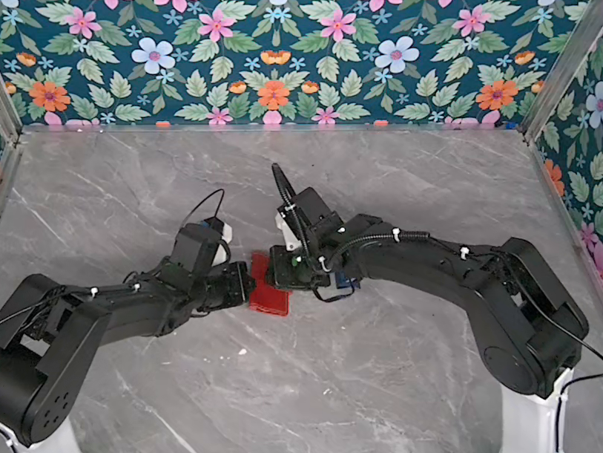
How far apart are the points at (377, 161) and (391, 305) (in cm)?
33.6
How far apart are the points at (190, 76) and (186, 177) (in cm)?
21.9
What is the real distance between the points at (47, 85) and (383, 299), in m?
0.822
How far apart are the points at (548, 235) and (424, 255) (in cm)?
59.0
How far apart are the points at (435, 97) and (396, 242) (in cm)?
65.6
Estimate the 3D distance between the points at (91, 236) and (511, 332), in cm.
77.6
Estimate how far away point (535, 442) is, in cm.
59.1
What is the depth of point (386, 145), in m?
1.209
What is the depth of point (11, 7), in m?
1.034
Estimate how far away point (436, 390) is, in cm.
87.1
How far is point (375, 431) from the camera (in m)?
0.835
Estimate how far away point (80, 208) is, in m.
1.104
